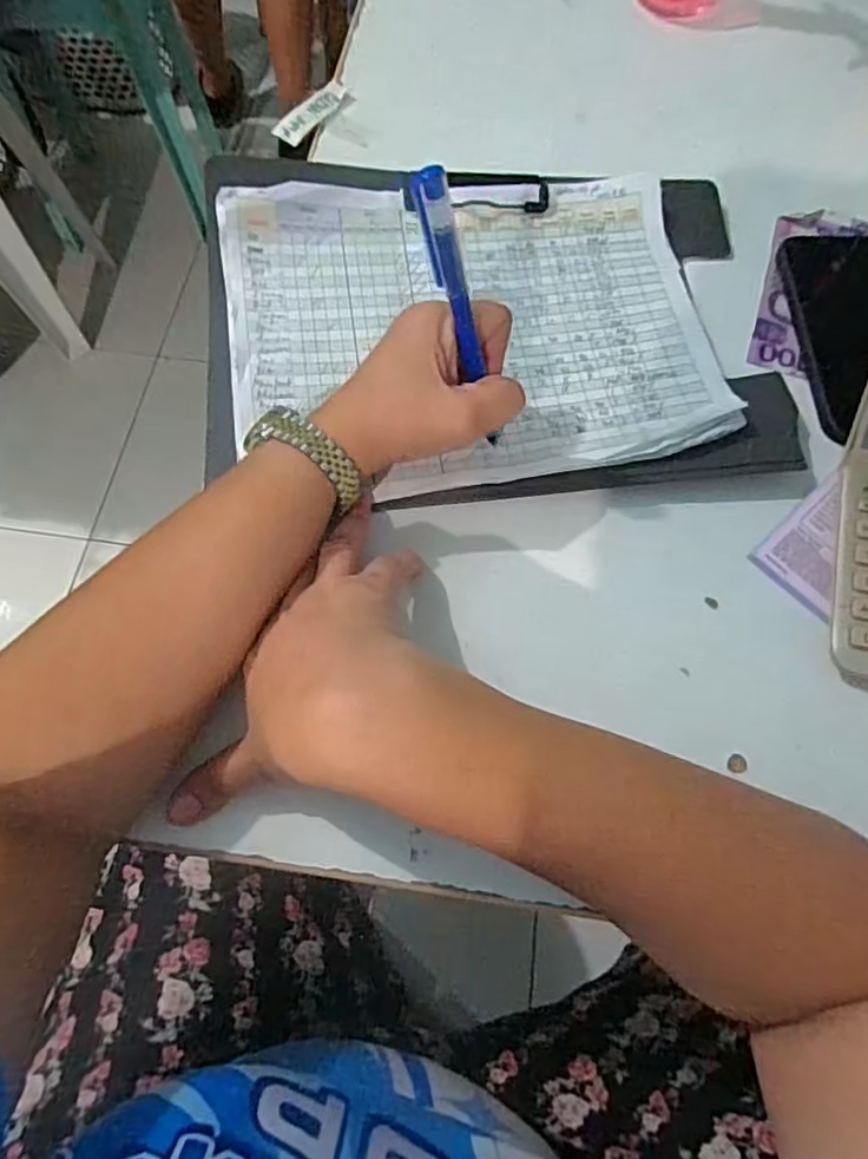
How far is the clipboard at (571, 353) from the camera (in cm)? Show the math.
Edges: (208, 400), (797, 407)
Physical size across the line of sight ≈ 36.6 cm
Size in the image = √((797 − 208)² + (407 − 400)²) = 589 px
Focal length ≈ 660 px
Depth = focal length × physical size ÷ size in the image = 660 × 36.6 ÷ 589 = 41.0 cm
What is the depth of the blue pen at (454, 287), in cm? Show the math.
Edges: (423, 168), (469, 383)
Physical size across the line of sight ≈ 10.9 cm
Size in the image = √((469 − 423)² + (383 − 168)²) = 220 px
Depth = focal length × physical size ÷ size in the image = 660 × 10.9 ÷ 220 = 32.7 cm
